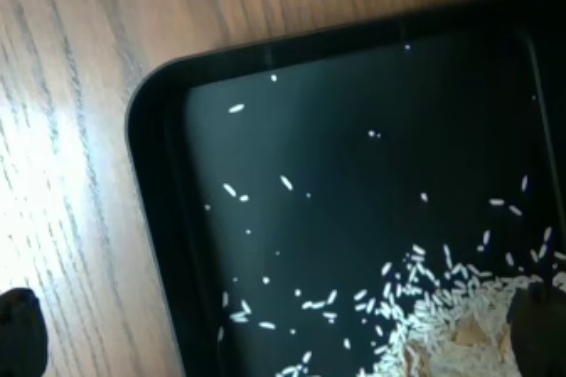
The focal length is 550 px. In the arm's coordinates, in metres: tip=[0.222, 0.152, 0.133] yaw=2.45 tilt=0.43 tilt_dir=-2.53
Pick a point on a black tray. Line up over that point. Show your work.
Black tray: at (479, 79)
Spot straight below the gripper: (234, 185)
Offset right in the image ≈ 0.109 m
Offset up in the image ≈ 0.047 m
Image right, in the arm's axes = (cos(yaw), sin(yaw)) = (cos(2.45), sin(2.45)) = (-0.770, 0.638)
Image up, in the arm's axes = (-sin(yaw), cos(yaw)) = (-0.638, -0.770)
Move = offset right × image right + offset up × image up = 0.109 × (-0.770, 0.638) + 0.047 × (-0.638, -0.770) = (-0.114, 0.033) m
New position = tip + move = (0.222, 0.152) + (-0.114, 0.033) = (0.108, 0.185) m
Length of the move = √((-0.114)² + 0.033²) = 0.119 m
Lined up to begin with (within 0.02 m)? 0.119 ≥ 0.02, so no
